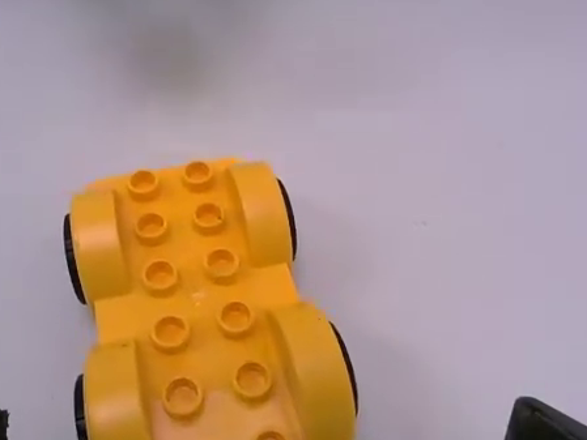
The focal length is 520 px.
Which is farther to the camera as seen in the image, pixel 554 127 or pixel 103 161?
pixel 554 127

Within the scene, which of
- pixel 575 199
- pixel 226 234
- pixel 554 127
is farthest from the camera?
pixel 554 127

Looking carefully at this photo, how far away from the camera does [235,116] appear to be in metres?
0.199

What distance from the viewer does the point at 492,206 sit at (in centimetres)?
18.3

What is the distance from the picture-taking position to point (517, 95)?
22.1 centimetres

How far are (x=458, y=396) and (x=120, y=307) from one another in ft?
0.303

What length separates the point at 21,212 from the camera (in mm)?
164

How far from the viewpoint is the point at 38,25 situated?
22.6 cm

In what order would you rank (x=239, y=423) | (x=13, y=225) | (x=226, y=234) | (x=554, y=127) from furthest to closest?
(x=554, y=127)
(x=13, y=225)
(x=226, y=234)
(x=239, y=423)

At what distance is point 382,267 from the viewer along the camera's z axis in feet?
0.536

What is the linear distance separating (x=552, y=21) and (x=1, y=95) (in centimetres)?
25.1

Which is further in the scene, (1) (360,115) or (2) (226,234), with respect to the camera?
(1) (360,115)

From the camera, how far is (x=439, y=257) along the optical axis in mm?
167

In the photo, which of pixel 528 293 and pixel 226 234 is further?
pixel 528 293

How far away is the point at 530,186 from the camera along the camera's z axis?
190mm

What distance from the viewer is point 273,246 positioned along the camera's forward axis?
0.134m

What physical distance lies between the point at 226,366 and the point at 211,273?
0.024 meters

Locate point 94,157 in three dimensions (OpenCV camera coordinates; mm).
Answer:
(-72, -23, 181)

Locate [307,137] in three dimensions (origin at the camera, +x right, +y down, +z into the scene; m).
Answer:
(0.005, -0.031, 0.196)

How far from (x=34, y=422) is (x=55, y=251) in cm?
5.3

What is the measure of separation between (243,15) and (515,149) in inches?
5.26

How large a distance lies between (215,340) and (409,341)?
60mm

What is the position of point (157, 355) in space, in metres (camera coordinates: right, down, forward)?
(-0.032, 0.032, 0.116)
